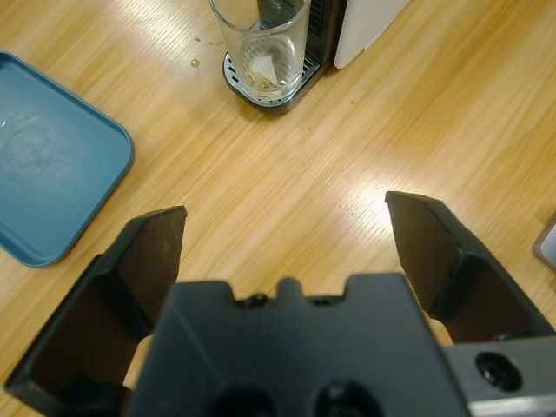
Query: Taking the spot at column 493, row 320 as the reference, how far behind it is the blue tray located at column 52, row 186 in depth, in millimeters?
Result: approx. 203 millimeters
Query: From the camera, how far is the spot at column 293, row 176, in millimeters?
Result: approx. 272 millimeters
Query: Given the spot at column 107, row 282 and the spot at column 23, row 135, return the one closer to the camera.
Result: the spot at column 107, row 282
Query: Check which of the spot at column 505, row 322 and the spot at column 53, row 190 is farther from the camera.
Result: the spot at column 53, row 190
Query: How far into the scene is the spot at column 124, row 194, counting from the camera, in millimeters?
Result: approx. 271 millimeters
